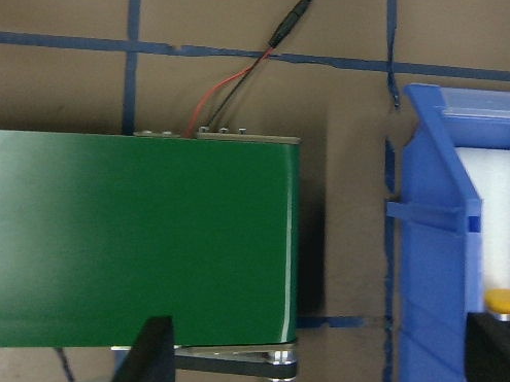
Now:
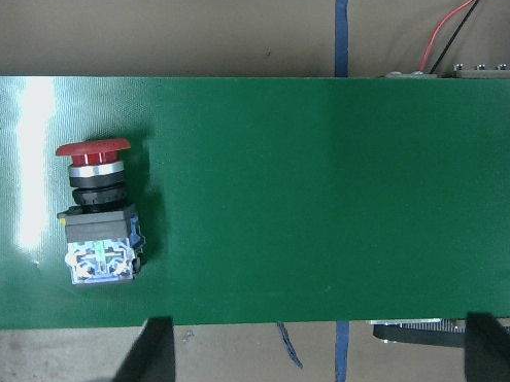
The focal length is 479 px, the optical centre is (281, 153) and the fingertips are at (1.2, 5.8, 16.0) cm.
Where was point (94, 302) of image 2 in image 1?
out of view
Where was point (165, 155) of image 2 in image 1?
out of view
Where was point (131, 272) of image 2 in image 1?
out of view
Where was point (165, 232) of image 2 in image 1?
out of view
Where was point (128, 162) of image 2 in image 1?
out of view
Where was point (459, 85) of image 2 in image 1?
[195, 145]
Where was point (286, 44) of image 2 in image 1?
[77, 101]
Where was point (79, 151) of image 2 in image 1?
out of view
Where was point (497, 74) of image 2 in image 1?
[230, 137]
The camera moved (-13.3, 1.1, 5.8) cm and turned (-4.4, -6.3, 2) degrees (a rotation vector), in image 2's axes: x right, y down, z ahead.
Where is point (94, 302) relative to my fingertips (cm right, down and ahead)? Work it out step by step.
In image 1: out of view, so can't triangulate
Depth by eye ≈ 28.6 cm
Right of the camera = (x - centre x) · depth / focal length = (94 - 281) · 28.6 / 479 = -11.2 cm
Down from the camera = (y - centre y) · depth / focal length = (302 - 153) · 28.6 / 479 = 8.9 cm
From the fingertips = (right, down, depth) - fingertips = (-11.2, 8.9, 28.6) - (1.2, 5.8, 16.0) = (-12.4, 3.1, 12.6) cm
Between the fingers? no
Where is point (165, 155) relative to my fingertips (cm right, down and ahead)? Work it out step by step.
In image 1: out of view, so can't triangulate
Depth by eye ≈ 28.8 cm
Right of the camera = (x - centre x) · depth / focal length = (165 - 281) · 28.8 / 479 = -7.0 cm
Down from the camera = (y - centre y) · depth / focal length = (155 - 153) · 28.8 / 479 = 0.1 cm
From the fingertips = (right, down, depth) - fingertips = (-7.0, 0.1, 28.8) - (1.2, 5.8, 16.0) = (-8.2, -5.7, 12.8) cm
Between the fingers? no
